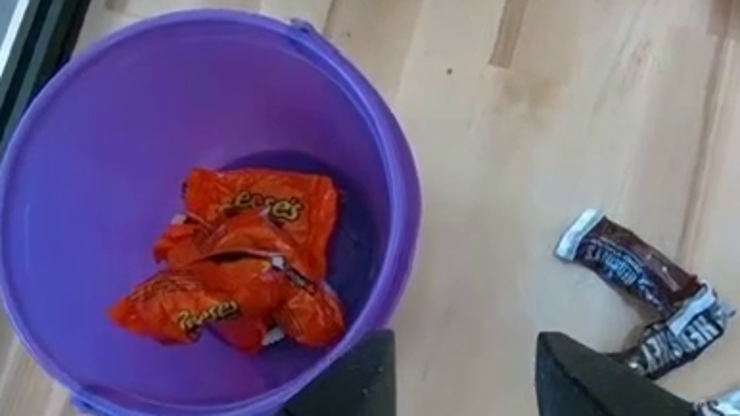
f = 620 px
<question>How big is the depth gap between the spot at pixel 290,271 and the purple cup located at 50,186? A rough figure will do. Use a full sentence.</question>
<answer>Along the depth axis, the spot at pixel 290,271 lies beyond the purple cup located at 50,186 by 50 mm.</answer>
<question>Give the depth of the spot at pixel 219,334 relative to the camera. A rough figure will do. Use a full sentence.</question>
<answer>The camera sees the spot at pixel 219,334 at a depth of 301 mm.</answer>
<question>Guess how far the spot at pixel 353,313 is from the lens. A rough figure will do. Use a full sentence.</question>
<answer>The distance between the lens and the spot at pixel 353,313 is 311 mm.</answer>
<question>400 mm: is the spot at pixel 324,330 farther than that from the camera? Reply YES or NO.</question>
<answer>NO</answer>
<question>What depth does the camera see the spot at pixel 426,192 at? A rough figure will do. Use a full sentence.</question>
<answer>The spot at pixel 426,192 is at a depth of 328 mm.</answer>
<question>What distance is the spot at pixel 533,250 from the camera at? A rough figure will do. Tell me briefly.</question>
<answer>The depth of the spot at pixel 533,250 is 315 mm.</answer>
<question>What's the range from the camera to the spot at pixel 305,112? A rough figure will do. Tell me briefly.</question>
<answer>The spot at pixel 305,112 sits 286 mm from the camera.</answer>
